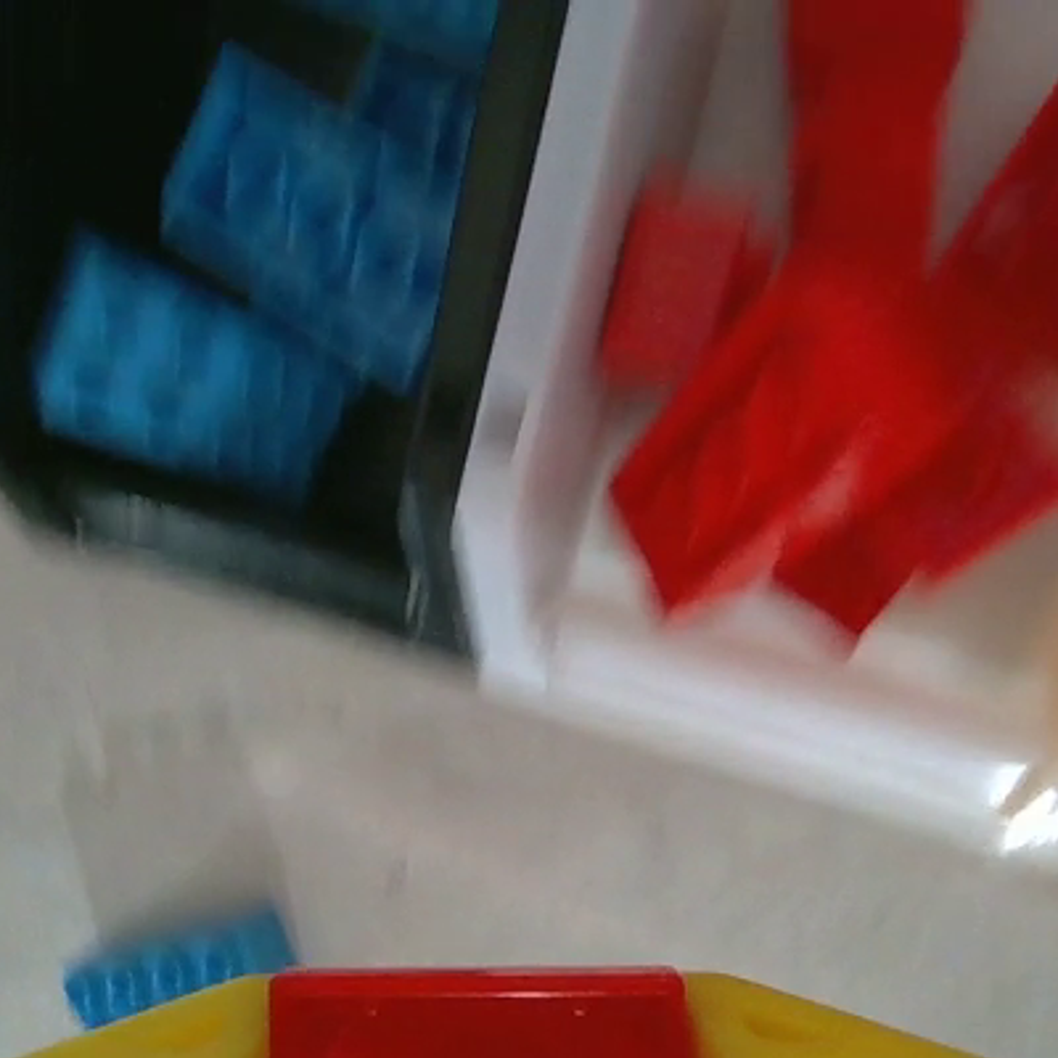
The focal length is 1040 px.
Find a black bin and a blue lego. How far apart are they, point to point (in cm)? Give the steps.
Black bin: pixel (56, 104), depth ≈ 21.2 cm
Blue lego: pixel (167, 376), depth ≈ 21.8 cm
Gap in the image plane ≈ 5.9 cm
Depth gap = 21.8 - 21.2 = 0.6 cm
Distance = √(gap in the image plane² + depth gap²) = √(5.9² + 0.6²) = 5.9 cm
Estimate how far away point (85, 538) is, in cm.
24.7
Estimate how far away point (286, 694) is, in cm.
27.7
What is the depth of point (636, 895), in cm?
25.6
